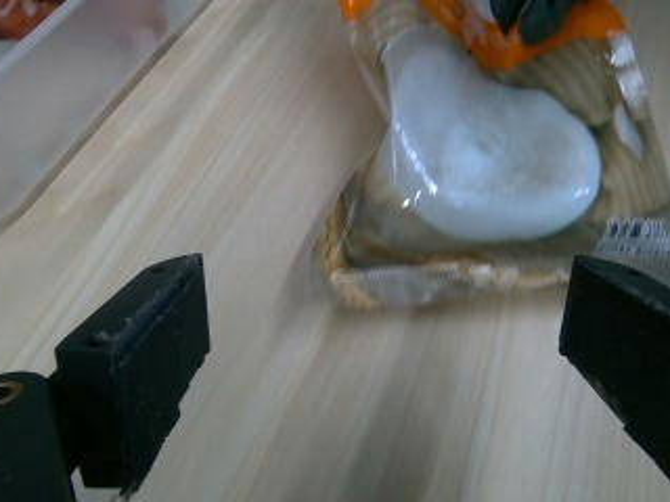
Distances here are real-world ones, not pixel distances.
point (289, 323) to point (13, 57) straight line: 11.8 cm
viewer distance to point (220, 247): 16.7 cm
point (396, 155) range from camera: 14.6 cm
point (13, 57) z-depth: 13.8 cm
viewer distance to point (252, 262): 16.5 cm
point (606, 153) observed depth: 15.8 cm
